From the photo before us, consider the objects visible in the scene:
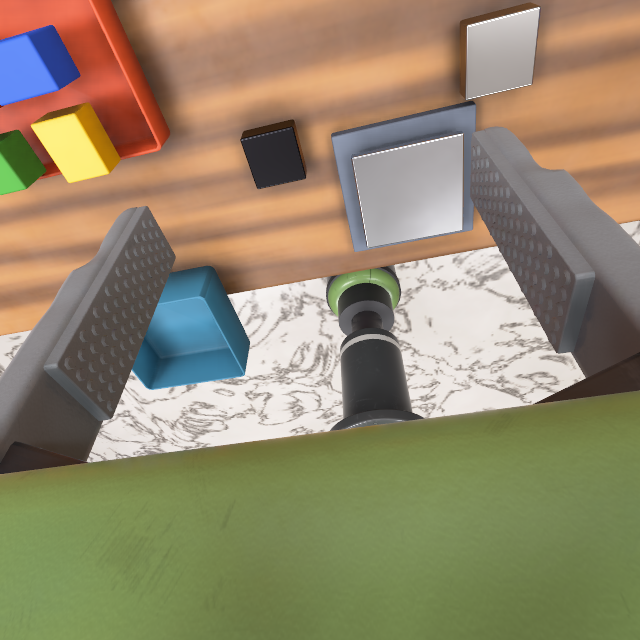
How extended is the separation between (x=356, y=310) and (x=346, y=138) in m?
0.46

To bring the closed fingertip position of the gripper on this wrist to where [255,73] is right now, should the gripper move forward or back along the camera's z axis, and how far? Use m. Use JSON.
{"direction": "forward", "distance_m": 0.222}

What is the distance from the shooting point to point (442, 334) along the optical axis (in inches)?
70.83

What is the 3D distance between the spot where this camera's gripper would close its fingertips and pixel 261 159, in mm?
278

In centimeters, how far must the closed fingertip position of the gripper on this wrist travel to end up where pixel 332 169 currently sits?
30.1

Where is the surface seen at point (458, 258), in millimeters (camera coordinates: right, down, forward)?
(502, -223, 1532)

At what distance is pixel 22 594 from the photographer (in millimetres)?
44

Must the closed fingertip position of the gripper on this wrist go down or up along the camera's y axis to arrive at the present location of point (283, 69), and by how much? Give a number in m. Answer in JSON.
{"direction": "up", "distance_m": 0.174}

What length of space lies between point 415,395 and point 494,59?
6.164 ft

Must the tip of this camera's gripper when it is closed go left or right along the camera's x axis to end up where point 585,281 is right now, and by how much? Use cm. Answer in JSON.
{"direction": "right", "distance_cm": 5.2}

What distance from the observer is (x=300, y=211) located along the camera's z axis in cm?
45.2

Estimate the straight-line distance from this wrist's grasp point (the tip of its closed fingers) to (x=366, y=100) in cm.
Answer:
28.7

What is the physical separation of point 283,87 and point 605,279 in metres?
0.37

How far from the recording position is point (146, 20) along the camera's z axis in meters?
0.34

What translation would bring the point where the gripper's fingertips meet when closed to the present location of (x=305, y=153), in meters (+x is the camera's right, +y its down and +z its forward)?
(-0.010, -0.122, 0.269)

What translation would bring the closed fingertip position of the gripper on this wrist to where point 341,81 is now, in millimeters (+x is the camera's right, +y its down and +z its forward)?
(23, -168, 226)

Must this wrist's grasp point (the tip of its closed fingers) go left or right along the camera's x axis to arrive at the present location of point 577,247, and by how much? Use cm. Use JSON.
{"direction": "right", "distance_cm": 5.3}

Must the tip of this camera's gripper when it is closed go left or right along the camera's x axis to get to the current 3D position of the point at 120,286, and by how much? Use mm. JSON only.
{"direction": "left", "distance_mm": 52}

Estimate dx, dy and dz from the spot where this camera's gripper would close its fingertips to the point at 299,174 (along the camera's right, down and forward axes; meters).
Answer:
(-0.016, -0.099, 0.261)

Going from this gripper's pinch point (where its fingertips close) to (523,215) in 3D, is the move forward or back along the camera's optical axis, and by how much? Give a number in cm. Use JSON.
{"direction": "back", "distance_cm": 4.5}
